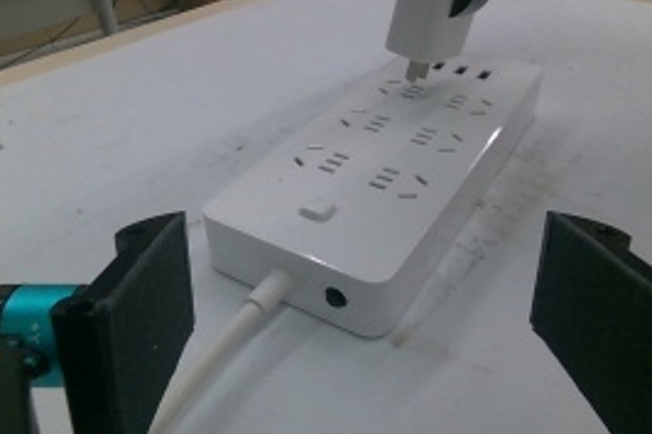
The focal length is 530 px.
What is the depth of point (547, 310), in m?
0.11
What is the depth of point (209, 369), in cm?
17.9
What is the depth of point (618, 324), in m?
0.09
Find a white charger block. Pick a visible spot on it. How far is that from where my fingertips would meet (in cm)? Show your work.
Where the fingertips would meet: pixel (361, 277), depth ~ 11.4 cm
White charger block: pixel (346, 212), depth ~ 21.2 cm
Forward = object depth - fingertip depth = 21.2 - 11.4 = 9.8 cm
Right of the fingertips ~ 0.2 cm
Down from the fingertips ~ -2.0 cm
Distance = sqrt(forward**2 + right**2 + down**2) = sqrt(9.8**2 + 0.2**2 + (-2.0)**2) = 10.0 cm
